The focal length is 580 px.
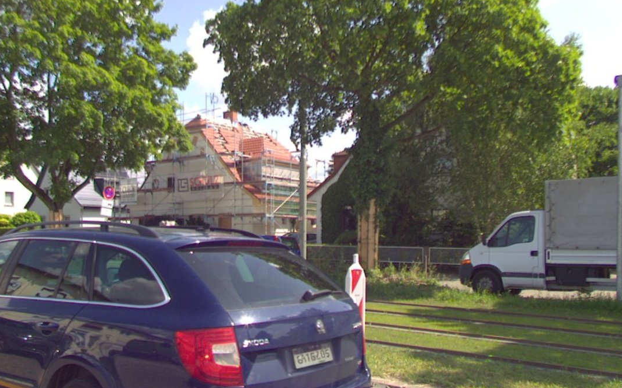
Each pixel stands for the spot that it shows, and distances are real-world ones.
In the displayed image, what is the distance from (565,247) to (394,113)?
7.86 meters

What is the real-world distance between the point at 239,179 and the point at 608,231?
2748cm

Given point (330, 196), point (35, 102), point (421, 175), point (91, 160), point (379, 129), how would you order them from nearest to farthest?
point (379, 129)
point (421, 175)
point (91, 160)
point (35, 102)
point (330, 196)

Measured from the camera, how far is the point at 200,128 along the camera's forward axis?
1536 inches

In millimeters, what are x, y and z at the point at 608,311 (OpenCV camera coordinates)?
(5556, 2183, 11674)

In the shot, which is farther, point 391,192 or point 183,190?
point 183,190

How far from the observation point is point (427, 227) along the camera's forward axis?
24702 millimetres

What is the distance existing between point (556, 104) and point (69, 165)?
22.4 metres

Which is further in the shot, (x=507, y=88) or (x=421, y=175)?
(x=421, y=175)

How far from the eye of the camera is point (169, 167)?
138ft

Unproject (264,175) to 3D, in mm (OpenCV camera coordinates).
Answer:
(-3184, -1198, 38829)

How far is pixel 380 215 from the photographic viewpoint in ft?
56.3

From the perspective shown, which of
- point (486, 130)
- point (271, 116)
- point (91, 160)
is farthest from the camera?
point (91, 160)

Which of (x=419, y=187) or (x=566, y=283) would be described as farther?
(x=419, y=187)

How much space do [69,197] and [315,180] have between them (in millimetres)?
19552

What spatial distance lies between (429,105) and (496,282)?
7356 millimetres

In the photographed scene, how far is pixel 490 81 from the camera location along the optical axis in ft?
51.2

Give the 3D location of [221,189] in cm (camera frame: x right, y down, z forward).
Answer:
(-589, -25, 3767)

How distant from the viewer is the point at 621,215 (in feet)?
40.8

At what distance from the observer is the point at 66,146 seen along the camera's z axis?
2386 cm

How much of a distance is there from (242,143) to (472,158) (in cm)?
1875

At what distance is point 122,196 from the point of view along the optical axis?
43.4m

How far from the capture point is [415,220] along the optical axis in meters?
25.3
